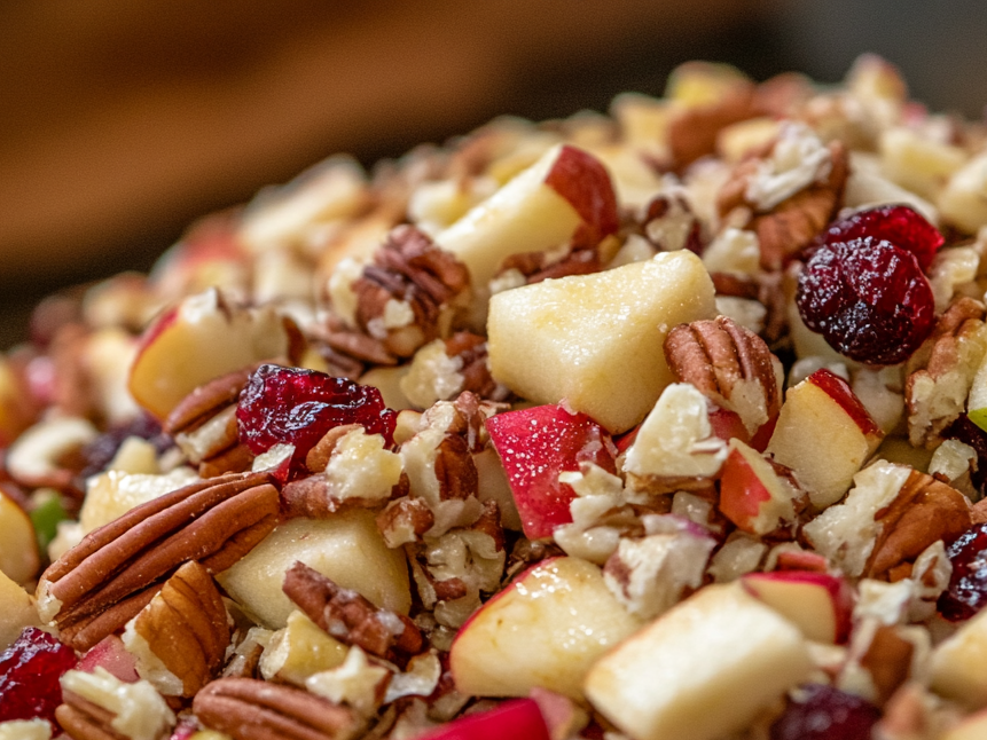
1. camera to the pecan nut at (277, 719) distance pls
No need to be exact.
6 inches
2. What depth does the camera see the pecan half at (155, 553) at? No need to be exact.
7 inches
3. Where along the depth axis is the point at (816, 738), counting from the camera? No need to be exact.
6 inches
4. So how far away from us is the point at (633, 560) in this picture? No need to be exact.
6 inches
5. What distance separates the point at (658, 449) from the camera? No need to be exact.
6 inches
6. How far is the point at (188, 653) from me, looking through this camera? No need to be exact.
6 inches
